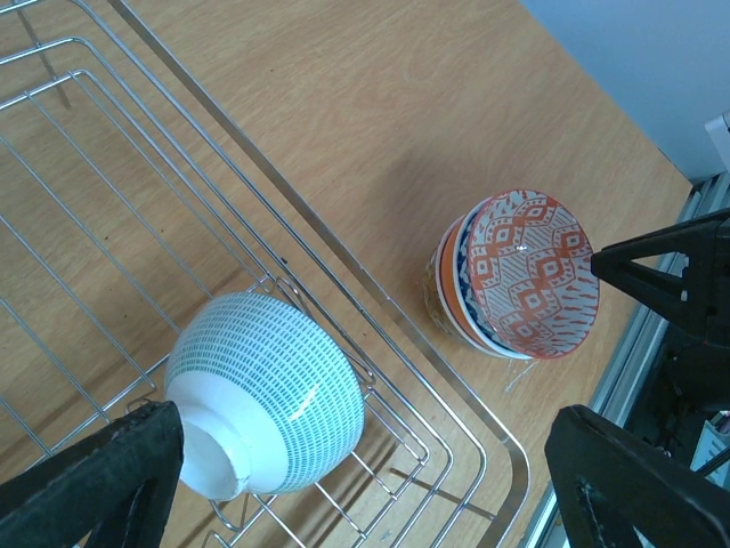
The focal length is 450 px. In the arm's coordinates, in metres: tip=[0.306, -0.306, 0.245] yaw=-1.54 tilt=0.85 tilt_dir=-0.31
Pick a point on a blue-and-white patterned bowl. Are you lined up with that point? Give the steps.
Blue-and-white patterned bowl: at (262, 385)
Where the gripper would land if lowered straight down: (274, 425)
Offset right in the image ≈ -0.007 m
Offset up in the image ≈ 0.017 m
Image right, in the arm's axes = (cos(yaw), sin(yaw)) = (cos(-1.54), sin(-1.54)) = (0.031, -1.000)
Image up, in the arm's axes = (-sin(yaw), cos(yaw)) = (1.000, 0.031)
Move = offset right · image right + offset up · image up = -0.007 · (0.031, -1.000) + 0.017 · (1.000, 0.031) = (0.017, 0.008) m
New position = tip + move = (0.306, -0.306) + (0.017, 0.008) = (0.323, -0.298) m
Length of the move = √(0.017² + 0.008²) = 0.019 m
Lined up (within 0.02 m)? 0.019 < 0.02, so yes
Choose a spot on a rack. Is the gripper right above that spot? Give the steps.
Rack: at (103, 145)
Where the gripper would land if lowered straight down: (274, 425)
Offset right in the image ≈ -0.120 m
Offset up in the image ≈ 0.190 m
Image right, in the arm's axes = (cos(yaw), sin(yaw)) = (cos(-1.54), sin(-1.54)) = (0.031, -1.000)
Image up, in the arm's axes = (-sin(yaw), cos(yaw)) = (1.000, 0.031)
Move = offset right · image right + offset up · image up = -0.120 · (0.031, -1.000) + 0.190 · (1.000, 0.031) = (0.186, 0.126) m
New position = tip + move = (0.306, -0.306) + (0.186, 0.126) = (0.492, -0.180) m
Length of the move = √(0.186² + 0.126²) = 0.225 m
Lined up (within 0.02 m)? 0.225 ≥ 0.02, so no
